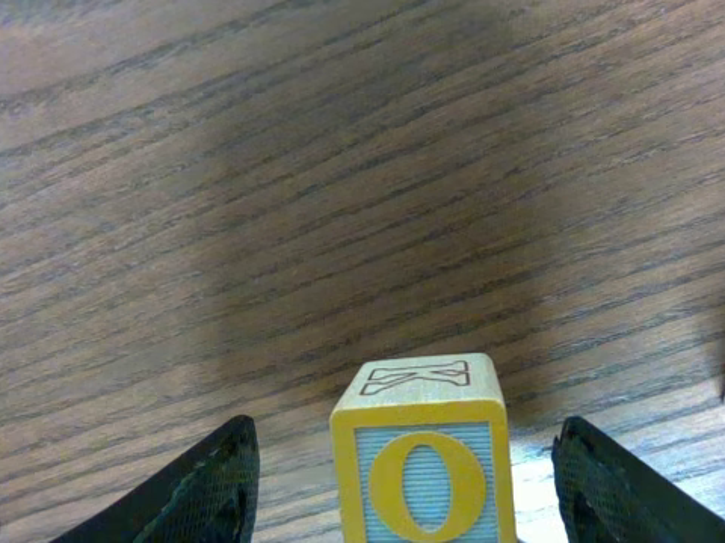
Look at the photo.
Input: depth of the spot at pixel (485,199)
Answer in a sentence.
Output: The distance between the lens and the spot at pixel (485,199) is 105 mm.
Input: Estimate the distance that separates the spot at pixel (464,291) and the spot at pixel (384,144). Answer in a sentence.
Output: The segment joining the spot at pixel (464,291) and the spot at pixel (384,144) has a length of 37 mm.
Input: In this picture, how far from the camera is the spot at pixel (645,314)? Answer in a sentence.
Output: The range from the camera to the spot at pixel (645,314) is 100 mm.
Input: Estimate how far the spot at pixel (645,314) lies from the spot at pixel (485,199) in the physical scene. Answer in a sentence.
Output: Between the spot at pixel (485,199) and the spot at pixel (645,314), the distance is 42 mm.
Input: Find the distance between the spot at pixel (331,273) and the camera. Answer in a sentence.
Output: The depth of the spot at pixel (331,273) is 112 mm.
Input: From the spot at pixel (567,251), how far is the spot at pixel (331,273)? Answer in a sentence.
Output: Measured point to point, the spot at pixel (567,251) and the spot at pixel (331,273) are 52 mm apart.
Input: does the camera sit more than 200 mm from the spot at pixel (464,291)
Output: nope
